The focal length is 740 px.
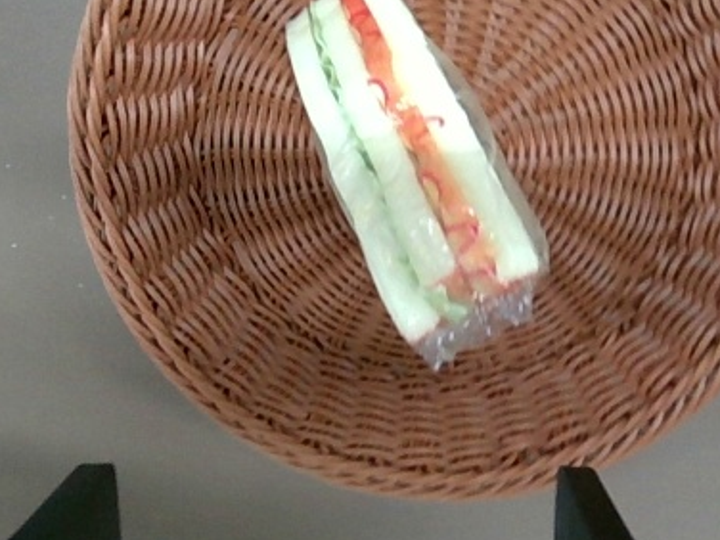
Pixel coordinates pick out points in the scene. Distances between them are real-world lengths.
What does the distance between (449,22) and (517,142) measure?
58mm

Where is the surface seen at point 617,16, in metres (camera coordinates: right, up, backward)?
(0.106, 0.104, -0.295)

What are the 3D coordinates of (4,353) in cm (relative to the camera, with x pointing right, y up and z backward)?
(-17.6, -4.1, -38.0)

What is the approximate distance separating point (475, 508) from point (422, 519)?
29 mm

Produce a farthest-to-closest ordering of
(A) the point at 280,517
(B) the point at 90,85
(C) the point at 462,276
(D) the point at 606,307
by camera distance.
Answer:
1. (A) the point at 280,517
2. (D) the point at 606,307
3. (B) the point at 90,85
4. (C) the point at 462,276

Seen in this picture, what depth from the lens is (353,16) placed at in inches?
10.63

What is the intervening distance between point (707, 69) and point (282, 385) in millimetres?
226

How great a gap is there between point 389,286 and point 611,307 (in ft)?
0.50

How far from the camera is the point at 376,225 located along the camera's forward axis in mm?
236

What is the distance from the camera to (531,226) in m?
0.23

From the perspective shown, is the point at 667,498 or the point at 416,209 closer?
the point at 416,209

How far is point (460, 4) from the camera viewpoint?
29.9cm

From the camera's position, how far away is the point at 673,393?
11.72 inches

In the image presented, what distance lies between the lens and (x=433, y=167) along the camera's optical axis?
0.762 ft

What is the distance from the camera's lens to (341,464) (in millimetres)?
322

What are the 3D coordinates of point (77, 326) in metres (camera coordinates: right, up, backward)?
(-0.138, -0.027, -0.372)

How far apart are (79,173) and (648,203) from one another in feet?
0.78

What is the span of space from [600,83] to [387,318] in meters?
0.14

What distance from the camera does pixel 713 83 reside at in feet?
0.97

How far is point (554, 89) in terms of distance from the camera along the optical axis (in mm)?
303

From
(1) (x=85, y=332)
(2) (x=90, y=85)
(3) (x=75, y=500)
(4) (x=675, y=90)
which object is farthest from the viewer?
(1) (x=85, y=332)

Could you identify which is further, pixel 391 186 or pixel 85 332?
pixel 85 332

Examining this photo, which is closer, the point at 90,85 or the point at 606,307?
the point at 90,85
